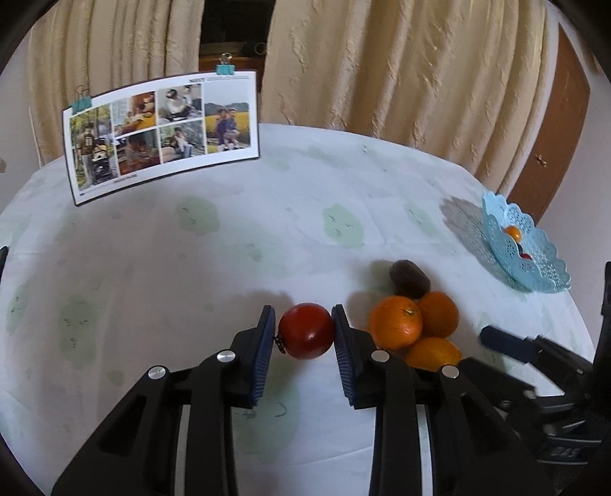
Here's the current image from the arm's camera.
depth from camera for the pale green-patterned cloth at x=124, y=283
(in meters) About 0.152 m.
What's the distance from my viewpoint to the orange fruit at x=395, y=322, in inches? About 5.4 in from the camera.
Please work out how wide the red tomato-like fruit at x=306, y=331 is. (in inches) Approximately 1.1 in.
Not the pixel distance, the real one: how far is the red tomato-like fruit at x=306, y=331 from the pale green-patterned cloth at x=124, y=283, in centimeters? 15.7 cm
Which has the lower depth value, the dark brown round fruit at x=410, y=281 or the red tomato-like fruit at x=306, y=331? I'd say the red tomato-like fruit.
